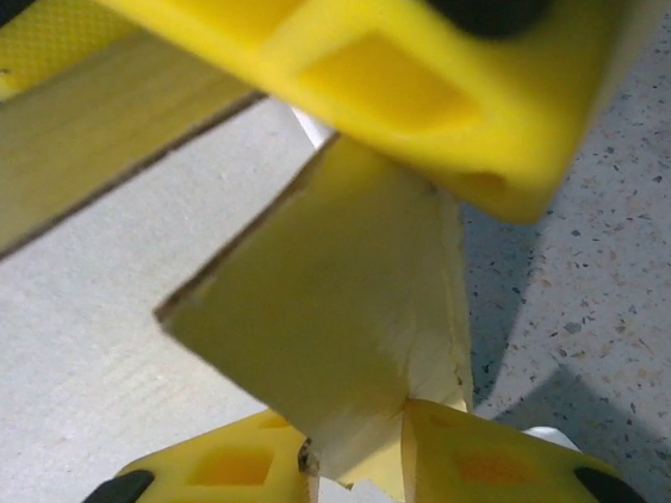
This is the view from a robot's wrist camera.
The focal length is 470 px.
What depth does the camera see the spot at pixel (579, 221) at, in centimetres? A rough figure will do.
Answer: Approximately 17cm
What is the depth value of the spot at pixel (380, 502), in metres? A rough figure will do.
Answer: Approximately 0.14m
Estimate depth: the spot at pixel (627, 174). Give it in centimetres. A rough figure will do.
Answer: Approximately 18cm
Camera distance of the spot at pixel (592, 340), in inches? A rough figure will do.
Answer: Approximately 6in
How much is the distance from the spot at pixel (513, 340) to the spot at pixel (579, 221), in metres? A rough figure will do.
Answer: Approximately 0.06m
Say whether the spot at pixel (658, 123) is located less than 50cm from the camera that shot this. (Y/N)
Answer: Y
